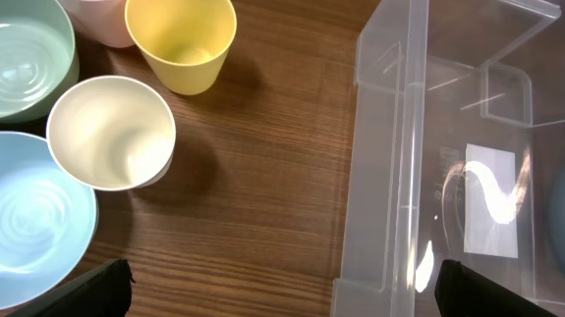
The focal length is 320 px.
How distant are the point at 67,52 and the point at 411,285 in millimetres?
326

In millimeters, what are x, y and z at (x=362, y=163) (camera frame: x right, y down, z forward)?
(71, 4, 285)

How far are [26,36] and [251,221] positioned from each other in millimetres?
255

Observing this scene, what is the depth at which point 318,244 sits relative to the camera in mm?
307

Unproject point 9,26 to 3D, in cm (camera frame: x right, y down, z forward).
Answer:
(-23.7, -11.5, 27.7)

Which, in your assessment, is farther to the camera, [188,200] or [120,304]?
[188,200]

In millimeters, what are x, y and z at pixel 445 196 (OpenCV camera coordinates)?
(179, 42, 347)

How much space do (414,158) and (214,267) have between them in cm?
19.3

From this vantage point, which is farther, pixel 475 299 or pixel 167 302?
pixel 167 302

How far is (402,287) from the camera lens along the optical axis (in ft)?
0.568

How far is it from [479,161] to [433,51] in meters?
0.139

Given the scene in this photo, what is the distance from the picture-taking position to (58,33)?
0.279m

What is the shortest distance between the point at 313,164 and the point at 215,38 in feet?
0.488

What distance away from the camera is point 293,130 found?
32.3 centimetres

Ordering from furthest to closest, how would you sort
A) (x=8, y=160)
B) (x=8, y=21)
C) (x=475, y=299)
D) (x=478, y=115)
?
(x=478, y=115)
(x=8, y=21)
(x=8, y=160)
(x=475, y=299)

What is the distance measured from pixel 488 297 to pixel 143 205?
26.7cm

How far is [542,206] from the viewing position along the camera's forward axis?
1.224ft

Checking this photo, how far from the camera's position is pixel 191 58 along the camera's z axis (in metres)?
0.311

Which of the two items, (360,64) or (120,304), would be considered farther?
(360,64)

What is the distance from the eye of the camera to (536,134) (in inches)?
15.47

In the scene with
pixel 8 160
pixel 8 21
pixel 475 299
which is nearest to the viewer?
pixel 475 299

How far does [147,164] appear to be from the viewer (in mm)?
282

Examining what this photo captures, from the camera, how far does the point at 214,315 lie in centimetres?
27.4
